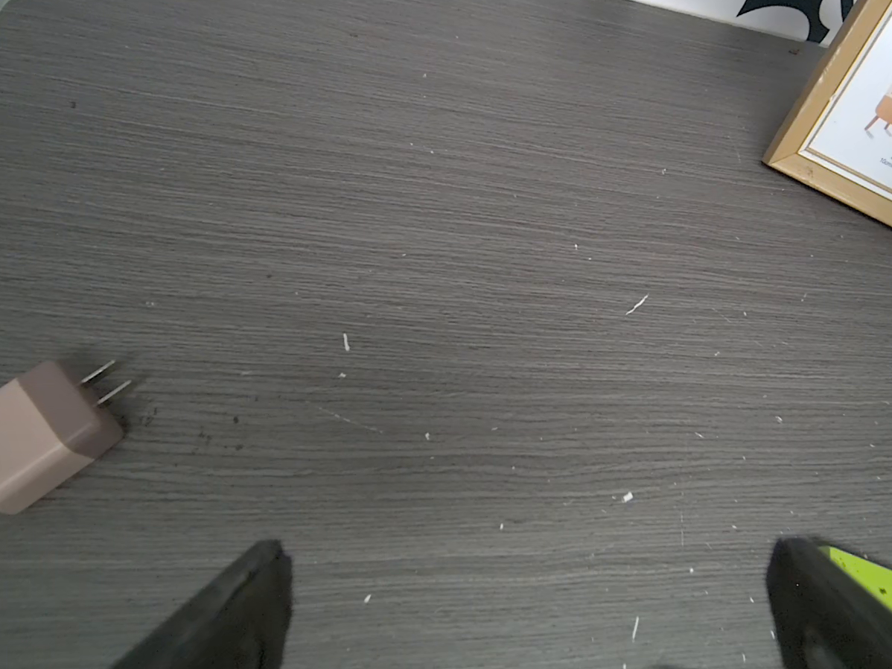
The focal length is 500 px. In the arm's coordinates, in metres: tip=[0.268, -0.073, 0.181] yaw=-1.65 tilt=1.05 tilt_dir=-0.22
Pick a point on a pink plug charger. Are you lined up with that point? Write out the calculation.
Pink plug charger: pixel (24, 435)
Where the gripper would land if it went straight down: (437, 602)
Error right in the image ≈ -0.175 m
Error up in the image ≈ 0.053 m
Image right, in the arm's axes = (cos(yaw), sin(yaw)) = (cos(-1.65), sin(-1.65)) = (-0.079, -0.997)
Image up, in the arm's axes = (-sin(yaw), cos(yaw)) = (0.997, -0.079)
Move = error right × image right + error up × image up = -0.175 × (-0.079, -0.997) + 0.053 × (0.997, -0.079) = (0.067, 0.170) m
Target = tip + move = (0.268, -0.073) + (0.067, 0.170) = (0.335, 0.097) m
Length of the move = √(0.067² + 0.170²) = 0.183 m
Lined up (within 0.02 m)? 0.183 ≥ 0.02, so no
